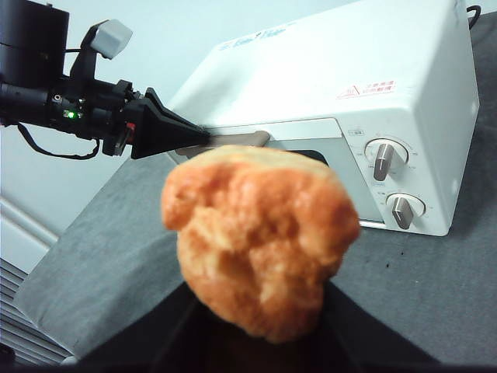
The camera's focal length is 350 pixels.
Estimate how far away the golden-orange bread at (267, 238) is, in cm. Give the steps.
Physical size ≈ 4.5 cm
Endpoints: (163, 188), (335, 272)
Apparent size = √((335 - 163)² + (272 - 188)²) = 191 px
Distance from the camera = focal length × physical size / apparent size = 350 × 4.5 / 191 = 8.2 cm
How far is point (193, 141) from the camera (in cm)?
41.0
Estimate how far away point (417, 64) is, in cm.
28.8
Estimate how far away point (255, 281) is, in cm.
7.7
